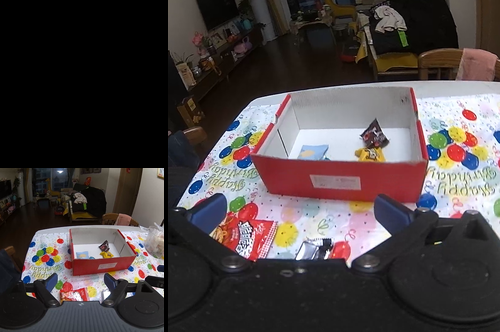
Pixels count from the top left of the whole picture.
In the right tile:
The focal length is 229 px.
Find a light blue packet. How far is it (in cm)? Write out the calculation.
Position in the image: (313, 151)
Opposite edges: (299, 152), (326, 152)
Apparent span = 326 - 299 = 27 px
True span ≈ 6.1 cm
Distance from the camera = focal length · true span / apparent span = 229 · 6.1 / 27 = 51.7 cm
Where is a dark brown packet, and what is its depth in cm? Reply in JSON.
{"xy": [374, 135], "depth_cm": 45.0}
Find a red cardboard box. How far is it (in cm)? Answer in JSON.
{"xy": [336, 176], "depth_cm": 34.4}
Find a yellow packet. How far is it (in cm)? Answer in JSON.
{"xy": [370, 154], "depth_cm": 42.6}
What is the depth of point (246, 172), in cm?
50.9
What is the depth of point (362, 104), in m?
0.488
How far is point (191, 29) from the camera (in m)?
2.789
